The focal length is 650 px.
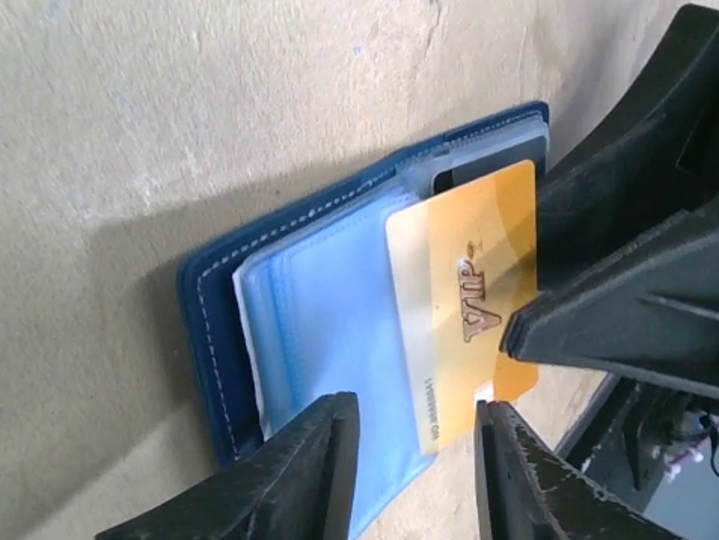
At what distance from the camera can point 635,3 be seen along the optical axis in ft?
0.885

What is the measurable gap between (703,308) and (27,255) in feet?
0.532

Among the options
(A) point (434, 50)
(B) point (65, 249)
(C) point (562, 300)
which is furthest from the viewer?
(A) point (434, 50)

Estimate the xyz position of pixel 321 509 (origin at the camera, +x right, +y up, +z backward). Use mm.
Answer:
(-6, -42, -113)

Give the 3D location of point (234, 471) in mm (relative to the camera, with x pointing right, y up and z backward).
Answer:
(-18, -30, -98)

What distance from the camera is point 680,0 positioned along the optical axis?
0.997ft

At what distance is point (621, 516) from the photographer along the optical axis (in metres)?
0.076

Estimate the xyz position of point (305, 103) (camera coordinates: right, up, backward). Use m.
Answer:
(-0.012, 0.040, -0.161)

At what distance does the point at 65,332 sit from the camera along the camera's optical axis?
133 millimetres

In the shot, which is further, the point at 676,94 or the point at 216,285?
the point at 676,94

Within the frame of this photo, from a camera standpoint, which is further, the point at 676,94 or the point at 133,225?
the point at 676,94

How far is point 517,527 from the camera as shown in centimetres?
8.4

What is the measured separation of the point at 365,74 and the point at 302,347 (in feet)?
0.237

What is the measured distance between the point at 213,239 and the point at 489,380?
10.5 cm

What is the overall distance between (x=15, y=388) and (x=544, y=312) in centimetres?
11.5

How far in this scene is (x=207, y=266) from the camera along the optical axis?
0.144 meters

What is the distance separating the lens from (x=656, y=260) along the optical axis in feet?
0.527

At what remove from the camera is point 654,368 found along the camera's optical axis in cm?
17.3

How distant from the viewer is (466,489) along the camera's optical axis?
0.261 meters

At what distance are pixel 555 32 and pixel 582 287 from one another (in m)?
0.115

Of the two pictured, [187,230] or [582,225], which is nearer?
[187,230]

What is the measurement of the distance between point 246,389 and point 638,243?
10.7 centimetres

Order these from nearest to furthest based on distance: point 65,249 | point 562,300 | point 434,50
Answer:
point 65,249 → point 562,300 → point 434,50
